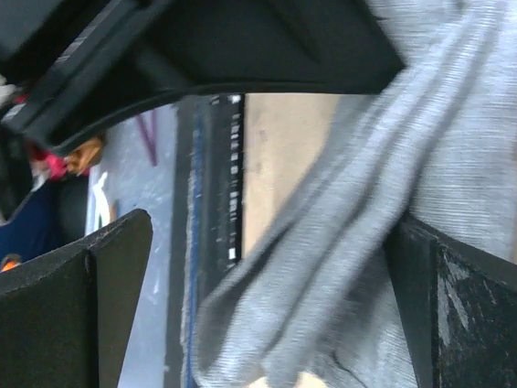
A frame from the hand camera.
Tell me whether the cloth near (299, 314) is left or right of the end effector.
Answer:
My answer: right.
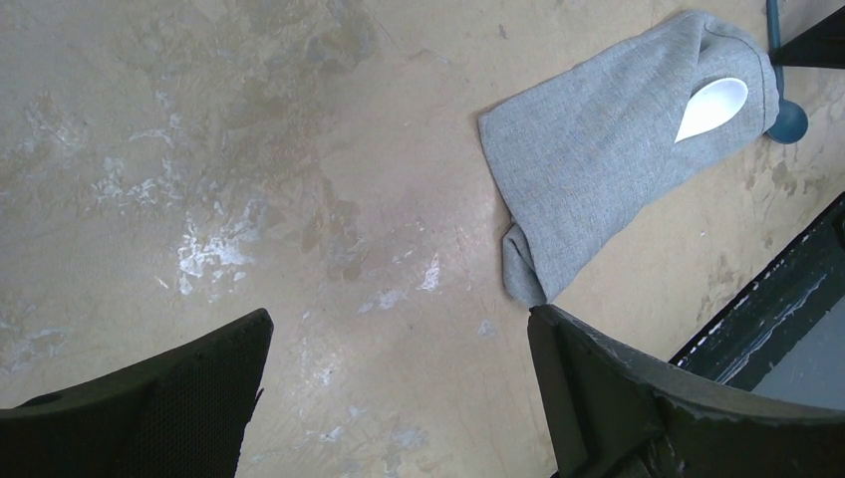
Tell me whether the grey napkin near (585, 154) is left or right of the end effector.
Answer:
My answer: right.
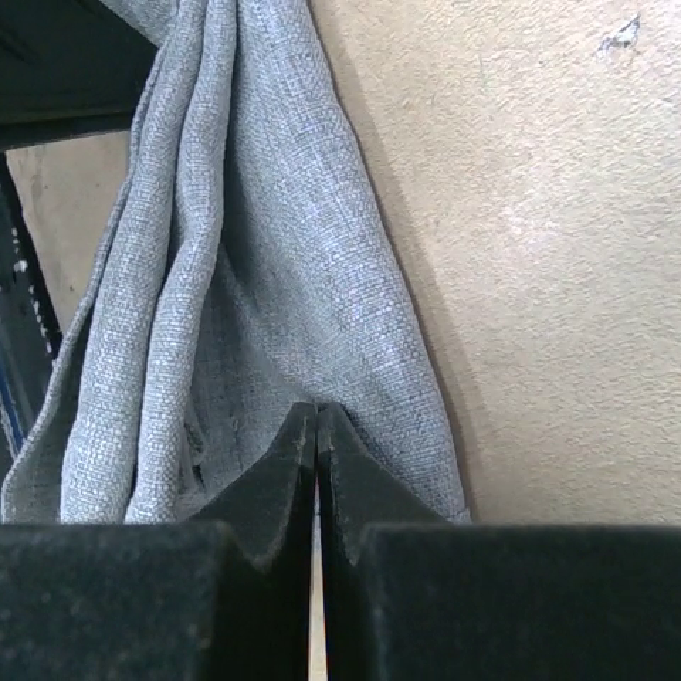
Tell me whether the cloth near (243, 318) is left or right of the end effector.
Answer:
My answer: left.
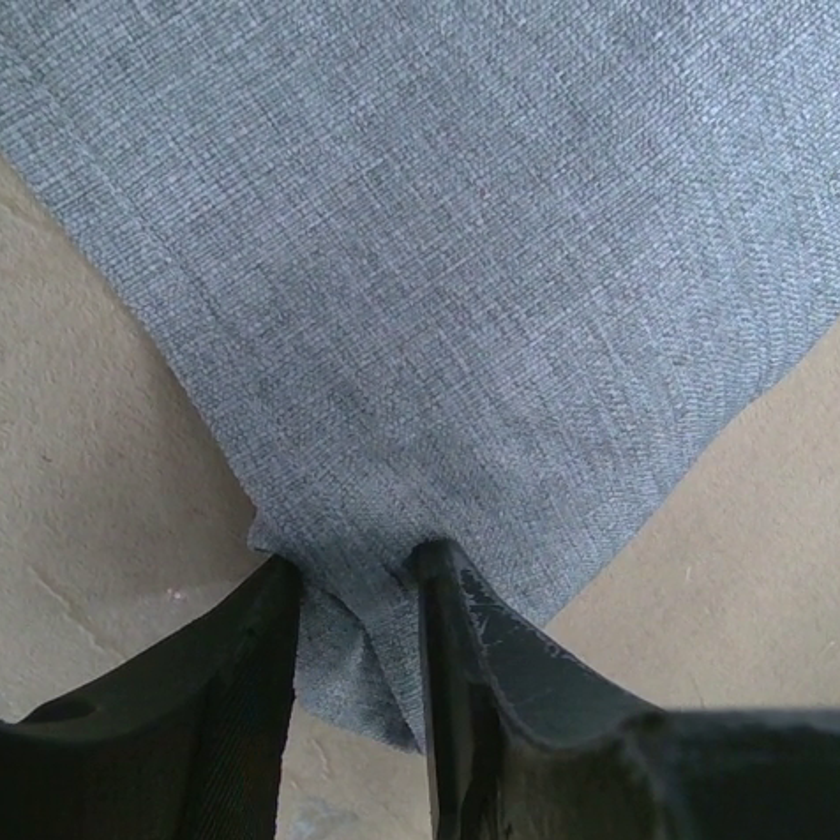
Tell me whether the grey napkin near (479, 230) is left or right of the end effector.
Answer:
My answer: right.
